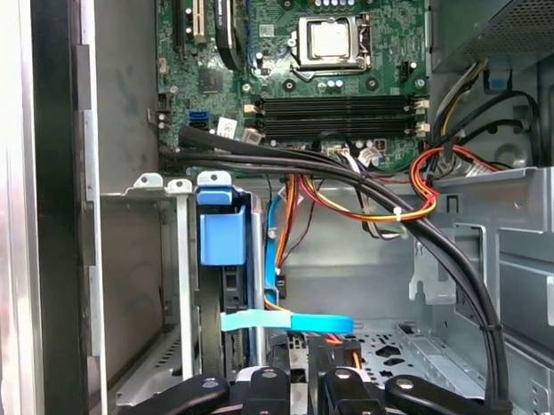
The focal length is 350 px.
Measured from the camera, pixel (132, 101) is 273 mm away.
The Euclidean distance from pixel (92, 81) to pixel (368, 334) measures 294 mm.
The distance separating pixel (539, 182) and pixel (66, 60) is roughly 244 mm.
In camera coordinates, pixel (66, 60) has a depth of 165 mm.
